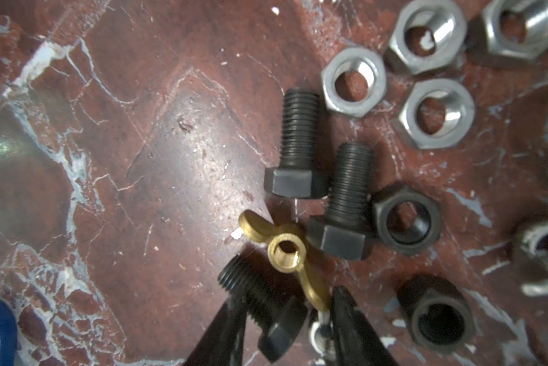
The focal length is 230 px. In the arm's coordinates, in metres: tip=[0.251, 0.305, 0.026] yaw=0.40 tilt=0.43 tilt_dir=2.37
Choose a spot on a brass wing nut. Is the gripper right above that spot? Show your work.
Brass wing nut: pixel (287, 249)
Where the gripper would land: (290, 273)
Offset right in the picture ≈ -0.001 m
Offset up in the picture ≈ 0.012 m
Picture right, in the arm's axes = (cos(yaw), sin(yaw)) = (cos(0.40), sin(0.40)) = (0.921, 0.389)
Picture up, in the arm's axes = (-sin(yaw), cos(yaw)) = (-0.389, 0.921)
Move = offset right × picture right + offset up × picture up = -0.001 × (0.921, 0.389) + 0.012 × (-0.389, 0.921) = (-0.006, 0.011) m
Target = tip + move = (0.251, 0.305) + (-0.006, 0.011) = (0.245, 0.316) m
Distance to move = √((-0.006)² + 0.011²) = 0.013 m
Lined up (within 0.02 m)? 0.013 < 0.02, so yes
